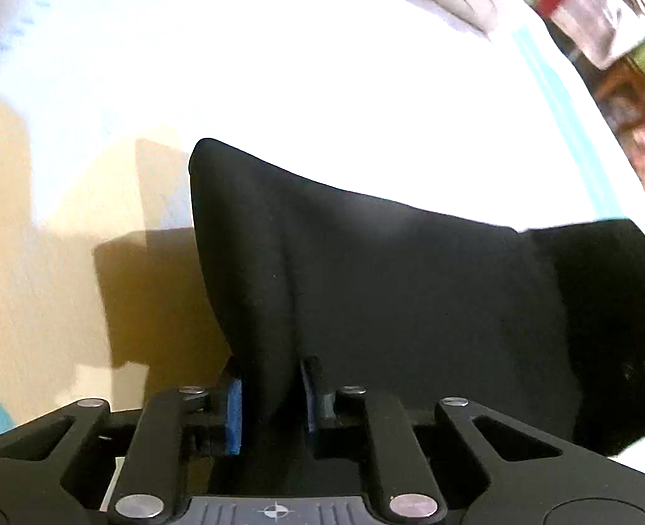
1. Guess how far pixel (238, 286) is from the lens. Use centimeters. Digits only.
14.5
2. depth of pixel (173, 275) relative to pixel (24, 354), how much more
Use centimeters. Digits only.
4.5
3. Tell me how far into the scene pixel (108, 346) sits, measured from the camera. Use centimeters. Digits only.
15.0
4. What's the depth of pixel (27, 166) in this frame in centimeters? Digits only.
16.7
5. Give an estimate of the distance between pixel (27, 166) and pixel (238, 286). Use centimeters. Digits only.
11.4
